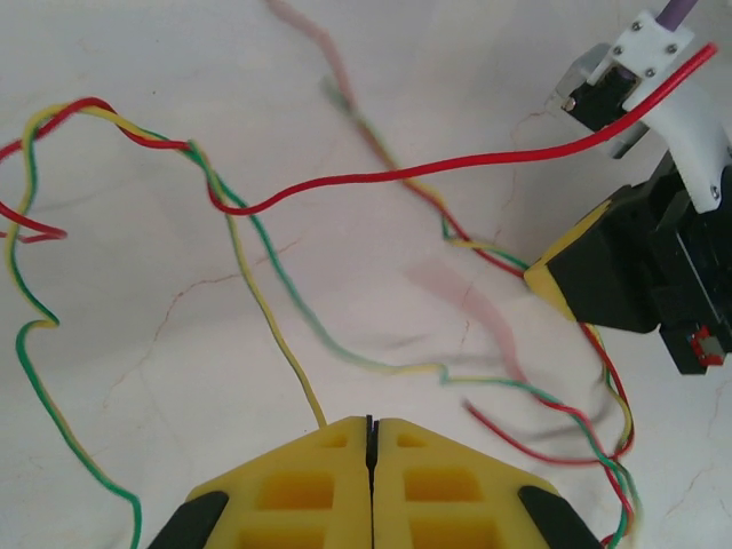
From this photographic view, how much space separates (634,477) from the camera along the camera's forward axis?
0.812 feet

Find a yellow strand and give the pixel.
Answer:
(281, 342)

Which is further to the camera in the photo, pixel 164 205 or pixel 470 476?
pixel 164 205

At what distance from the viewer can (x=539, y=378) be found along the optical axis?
255 millimetres

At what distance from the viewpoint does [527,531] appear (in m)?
0.054

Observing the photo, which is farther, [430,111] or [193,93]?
[430,111]

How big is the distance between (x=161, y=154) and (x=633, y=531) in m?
0.332

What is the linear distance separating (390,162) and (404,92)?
55 mm

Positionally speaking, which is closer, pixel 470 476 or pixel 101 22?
pixel 470 476

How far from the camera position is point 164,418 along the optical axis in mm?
216

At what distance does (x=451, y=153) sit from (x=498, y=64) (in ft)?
0.284

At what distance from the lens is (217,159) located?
26.0 centimetres

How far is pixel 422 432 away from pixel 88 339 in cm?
20.2

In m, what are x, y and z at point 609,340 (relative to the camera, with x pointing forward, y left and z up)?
(0.269, -0.146, -0.040)

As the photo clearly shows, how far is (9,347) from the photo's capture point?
0.700ft

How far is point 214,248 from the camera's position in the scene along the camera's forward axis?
244mm

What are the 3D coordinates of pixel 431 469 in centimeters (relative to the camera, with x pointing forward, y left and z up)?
(7.1, -1.0, -3.1)

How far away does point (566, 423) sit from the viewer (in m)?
0.250
